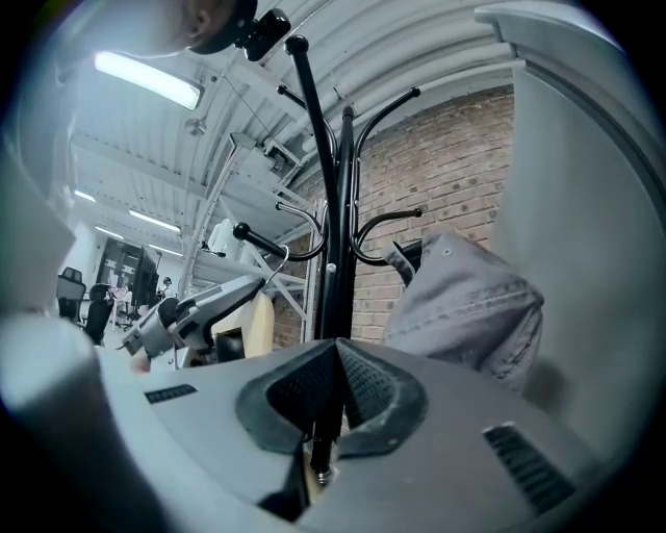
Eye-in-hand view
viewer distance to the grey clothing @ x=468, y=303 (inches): 3
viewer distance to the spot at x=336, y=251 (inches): 8
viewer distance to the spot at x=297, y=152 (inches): 48
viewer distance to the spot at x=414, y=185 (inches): 27
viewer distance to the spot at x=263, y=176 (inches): 58
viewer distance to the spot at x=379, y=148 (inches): 36
